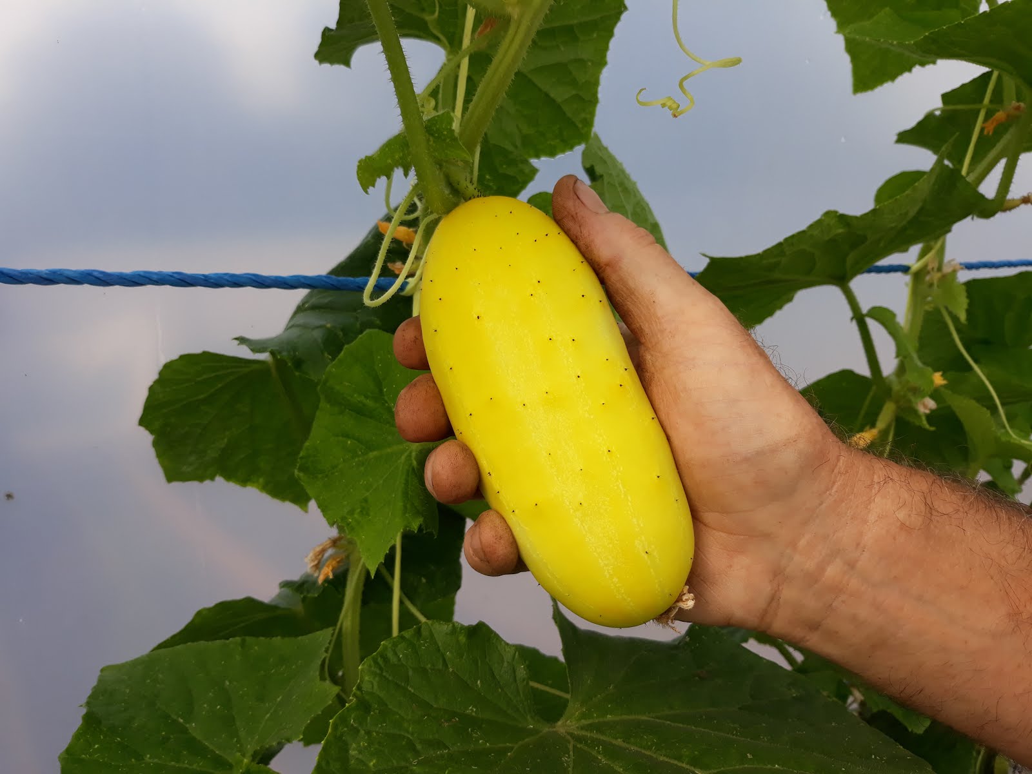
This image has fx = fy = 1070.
Operator: For my lab report, what is the width of the young cucumber fruit @ x=553, y=413 (cm)? Just the number.
Robot: 5.8
Operator: Whats the length of the young cucumber fruit @ x=553, y=413
Answer in cm. Just the number.
Robot: 14.5
Operator: Tell me how far into the scene the young cucumber fruit @ x=553, y=413 sits, measured from the camera. Answer in cm. Just the number.
Robot: 33.8
